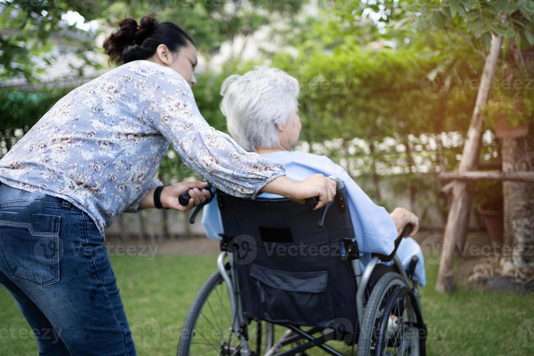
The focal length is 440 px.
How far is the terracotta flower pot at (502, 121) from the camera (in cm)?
293.1
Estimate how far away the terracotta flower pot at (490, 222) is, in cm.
372.9
